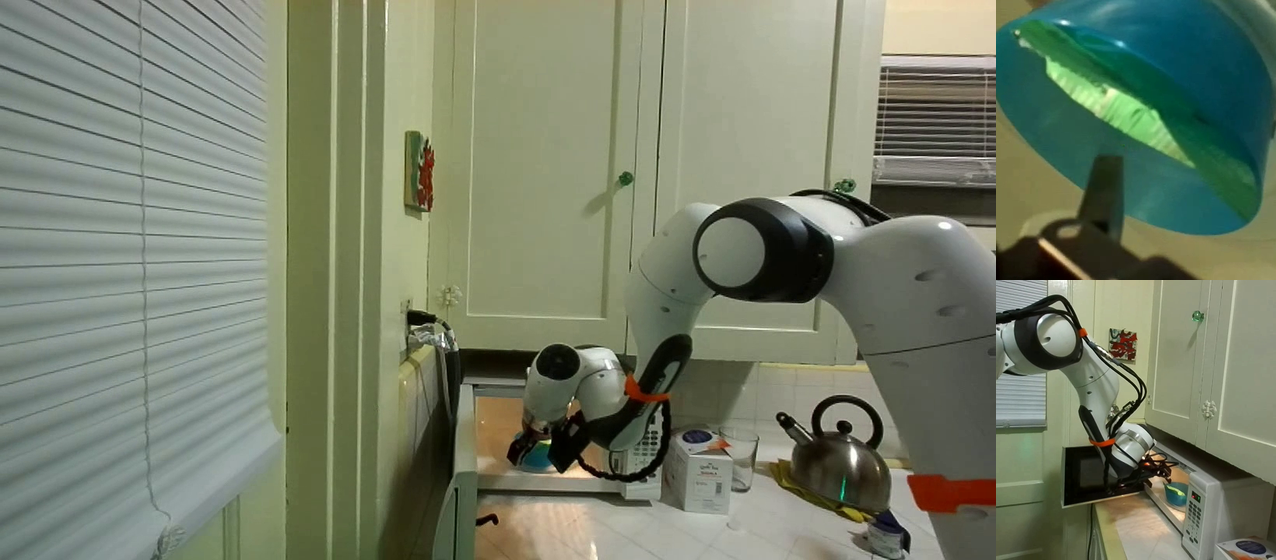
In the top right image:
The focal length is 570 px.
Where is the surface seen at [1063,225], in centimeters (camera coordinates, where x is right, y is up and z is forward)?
(-1.5, -1.7, 11.8)

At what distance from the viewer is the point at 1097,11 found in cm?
18.9

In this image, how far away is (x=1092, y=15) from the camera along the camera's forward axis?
18.7 centimetres

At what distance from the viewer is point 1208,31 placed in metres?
0.20

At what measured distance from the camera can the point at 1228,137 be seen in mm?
177

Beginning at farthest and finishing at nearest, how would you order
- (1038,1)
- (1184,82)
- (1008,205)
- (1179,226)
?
(1008,205) → (1038,1) → (1179,226) → (1184,82)

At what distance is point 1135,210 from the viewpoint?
0.837 ft

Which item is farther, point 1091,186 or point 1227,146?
point 1227,146

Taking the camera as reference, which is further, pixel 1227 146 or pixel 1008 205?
pixel 1008 205

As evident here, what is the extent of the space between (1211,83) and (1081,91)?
4.4cm

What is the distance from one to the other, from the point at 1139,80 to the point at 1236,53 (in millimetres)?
48

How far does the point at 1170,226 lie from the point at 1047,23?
0.11 meters

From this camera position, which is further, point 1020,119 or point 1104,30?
point 1020,119

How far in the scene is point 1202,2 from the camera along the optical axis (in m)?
0.21

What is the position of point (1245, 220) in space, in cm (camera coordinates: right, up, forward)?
(3.9, -2.8, 20.0)

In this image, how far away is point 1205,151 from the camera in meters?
0.18

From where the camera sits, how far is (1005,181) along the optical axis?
1.327 ft

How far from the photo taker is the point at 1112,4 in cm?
19.5

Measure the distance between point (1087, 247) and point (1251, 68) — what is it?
117 millimetres

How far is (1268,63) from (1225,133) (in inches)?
2.47

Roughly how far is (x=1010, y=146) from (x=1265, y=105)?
9.17 inches

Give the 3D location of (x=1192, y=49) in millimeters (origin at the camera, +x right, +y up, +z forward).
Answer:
(19, 30, 186)

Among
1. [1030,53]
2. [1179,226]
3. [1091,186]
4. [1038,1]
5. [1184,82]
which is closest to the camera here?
[1091,186]
